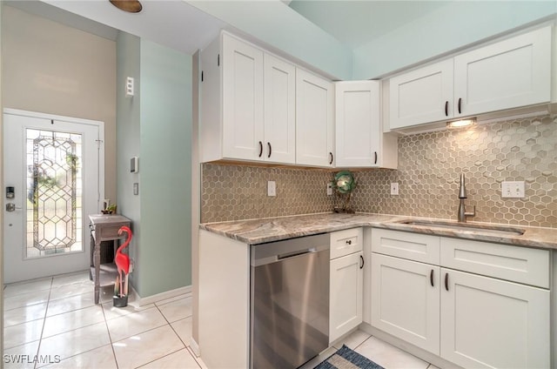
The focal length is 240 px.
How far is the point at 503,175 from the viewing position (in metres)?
1.85

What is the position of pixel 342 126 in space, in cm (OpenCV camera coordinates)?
(61, -55, 232)

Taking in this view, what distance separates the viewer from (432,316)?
1.65 meters

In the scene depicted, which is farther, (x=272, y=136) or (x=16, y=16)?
(x=16, y=16)

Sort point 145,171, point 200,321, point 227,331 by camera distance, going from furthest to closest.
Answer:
point 145,171, point 200,321, point 227,331

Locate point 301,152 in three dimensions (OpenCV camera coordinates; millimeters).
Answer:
(195, -268, 2059)

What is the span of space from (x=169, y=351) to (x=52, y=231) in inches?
112

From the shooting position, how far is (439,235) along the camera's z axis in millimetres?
1627

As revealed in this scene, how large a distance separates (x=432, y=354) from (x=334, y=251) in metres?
0.95

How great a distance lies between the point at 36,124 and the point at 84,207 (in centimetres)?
126

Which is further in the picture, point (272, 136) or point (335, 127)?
point (335, 127)

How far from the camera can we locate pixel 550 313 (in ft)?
4.13

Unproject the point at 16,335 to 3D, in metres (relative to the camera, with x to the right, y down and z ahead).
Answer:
(-2.14, 1.23, 1.98)

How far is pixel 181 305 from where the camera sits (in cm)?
258

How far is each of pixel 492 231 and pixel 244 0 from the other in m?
2.38

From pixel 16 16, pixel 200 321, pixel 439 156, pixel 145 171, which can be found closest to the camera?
pixel 200 321

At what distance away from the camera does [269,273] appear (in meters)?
1.37

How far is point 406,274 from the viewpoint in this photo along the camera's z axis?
1786 mm

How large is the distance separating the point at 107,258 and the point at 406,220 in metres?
3.73

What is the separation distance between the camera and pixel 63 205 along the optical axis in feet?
11.3

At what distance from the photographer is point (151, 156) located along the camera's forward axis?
8.64 ft

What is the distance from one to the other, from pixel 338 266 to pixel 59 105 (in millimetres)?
4268
